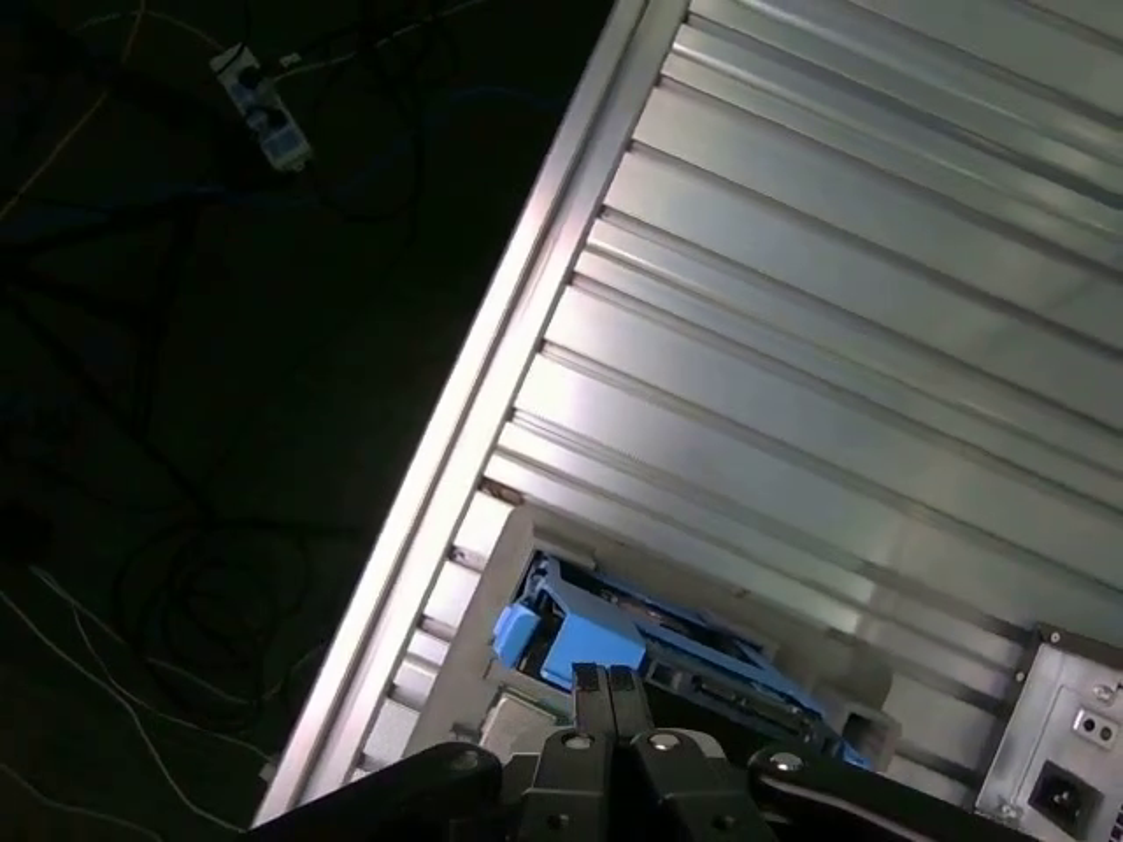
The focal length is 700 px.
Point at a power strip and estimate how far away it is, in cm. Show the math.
Pixel: (248, 86)
Opposite edges: (226, 51), (300, 169)
Size in pixels = sqrt((300 - 226)^2 + (169 - 51)^2) = 139 px
True size: about 23.6 cm
Distance from the camera = focal length * true size / size in pixels = 700 * 23.6 / 139 = 118.8 cm
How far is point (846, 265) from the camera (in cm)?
37.3
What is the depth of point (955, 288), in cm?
37.3
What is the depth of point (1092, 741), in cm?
32.0
